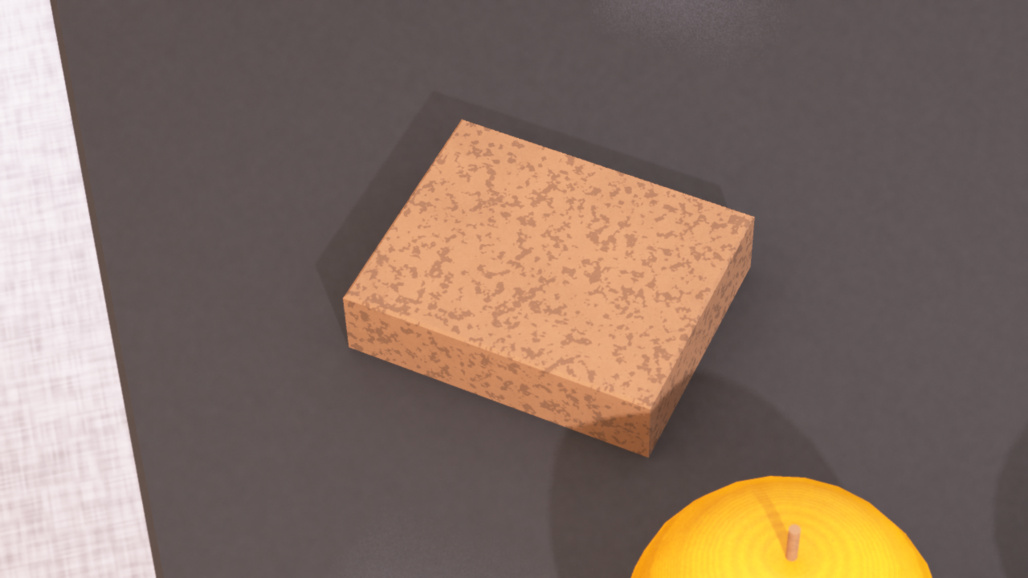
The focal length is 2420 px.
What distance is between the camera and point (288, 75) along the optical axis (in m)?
0.69

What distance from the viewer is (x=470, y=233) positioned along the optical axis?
0.63 meters

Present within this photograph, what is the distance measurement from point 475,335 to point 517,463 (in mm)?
34

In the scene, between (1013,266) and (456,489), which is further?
(1013,266)

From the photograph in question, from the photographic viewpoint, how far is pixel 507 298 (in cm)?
61.3

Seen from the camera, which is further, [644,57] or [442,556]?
[644,57]

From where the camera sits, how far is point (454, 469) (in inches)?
23.87

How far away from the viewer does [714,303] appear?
61.9 cm

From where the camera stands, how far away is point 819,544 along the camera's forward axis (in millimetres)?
512

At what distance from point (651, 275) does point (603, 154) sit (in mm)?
67

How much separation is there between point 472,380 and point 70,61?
170mm

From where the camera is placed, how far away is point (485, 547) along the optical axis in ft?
1.94

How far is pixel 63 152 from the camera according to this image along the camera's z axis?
1.80 m

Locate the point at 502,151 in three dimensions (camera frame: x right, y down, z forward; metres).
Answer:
(-0.003, -0.037, 0.645)

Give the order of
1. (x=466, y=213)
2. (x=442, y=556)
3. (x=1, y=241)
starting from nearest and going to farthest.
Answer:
(x=442, y=556) < (x=466, y=213) < (x=1, y=241)

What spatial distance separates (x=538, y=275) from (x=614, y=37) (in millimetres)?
112

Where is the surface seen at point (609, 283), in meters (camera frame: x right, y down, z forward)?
(0.024, -0.001, 0.615)
